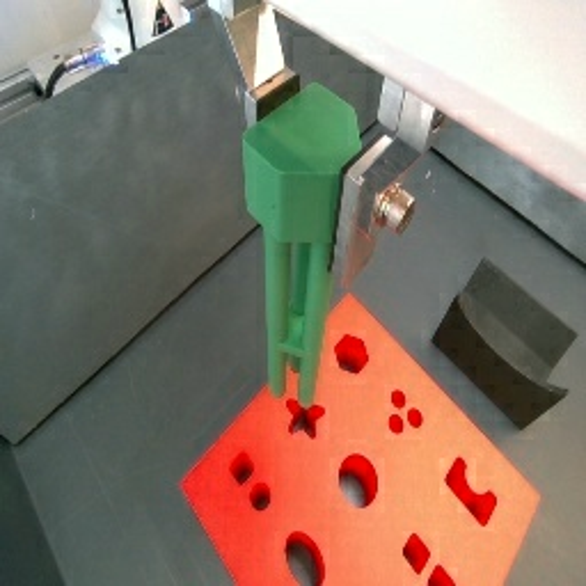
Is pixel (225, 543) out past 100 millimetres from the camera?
Yes
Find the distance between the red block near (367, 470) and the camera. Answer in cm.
Maybe 34.0 centimetres.
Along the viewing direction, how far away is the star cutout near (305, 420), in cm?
The depth is 37.8 centimetres.
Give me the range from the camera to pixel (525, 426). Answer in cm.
It's roughly 38.9 centimetres from the lens.
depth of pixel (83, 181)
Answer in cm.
About 38.5 centimetres.
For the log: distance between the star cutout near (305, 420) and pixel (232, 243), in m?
About 0.207 metres.
